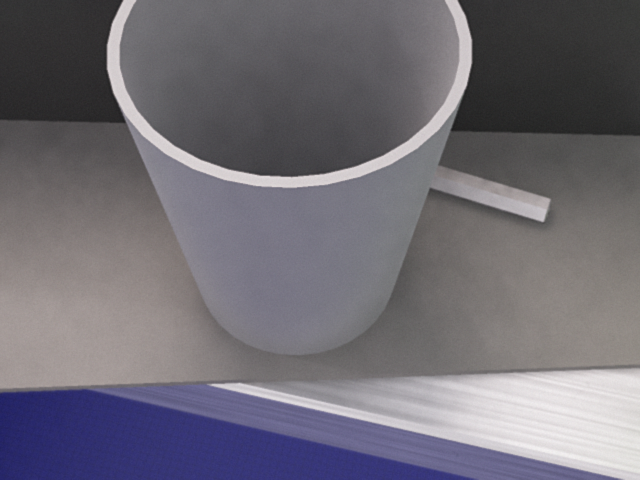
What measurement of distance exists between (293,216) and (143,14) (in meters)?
0.072

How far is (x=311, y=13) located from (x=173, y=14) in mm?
42

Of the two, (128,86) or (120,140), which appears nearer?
(128,86)

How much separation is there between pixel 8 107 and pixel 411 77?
0.157 m

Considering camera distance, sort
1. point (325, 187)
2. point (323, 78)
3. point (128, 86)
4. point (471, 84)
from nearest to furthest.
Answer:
point (325, 187) < point (128, 86) < point (323, 78) < point (471, 84)

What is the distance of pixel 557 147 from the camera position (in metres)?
0.402

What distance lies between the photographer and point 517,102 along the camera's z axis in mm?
392

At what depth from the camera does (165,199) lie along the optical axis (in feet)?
0.985

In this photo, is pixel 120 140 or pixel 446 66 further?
pixel 120 140

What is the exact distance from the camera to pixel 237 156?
366 mm

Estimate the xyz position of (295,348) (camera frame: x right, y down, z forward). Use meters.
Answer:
(-0.007, 0.033, 0.350)

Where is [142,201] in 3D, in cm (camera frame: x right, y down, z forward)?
(-6.0, -1.3, 38.9)

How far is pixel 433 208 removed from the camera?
38.7 cm

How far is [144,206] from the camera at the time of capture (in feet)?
1.271

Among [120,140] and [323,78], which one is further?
[120,140]

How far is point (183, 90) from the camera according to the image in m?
0.330

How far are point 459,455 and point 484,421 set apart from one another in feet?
0.047

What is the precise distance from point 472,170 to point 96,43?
0.439ft

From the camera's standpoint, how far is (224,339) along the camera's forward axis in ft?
1.175

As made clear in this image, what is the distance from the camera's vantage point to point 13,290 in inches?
14.51

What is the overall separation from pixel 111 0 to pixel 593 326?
0.183m

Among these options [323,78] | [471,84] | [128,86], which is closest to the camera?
[128,86]

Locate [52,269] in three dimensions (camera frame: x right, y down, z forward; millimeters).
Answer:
(-87, 10, 373)
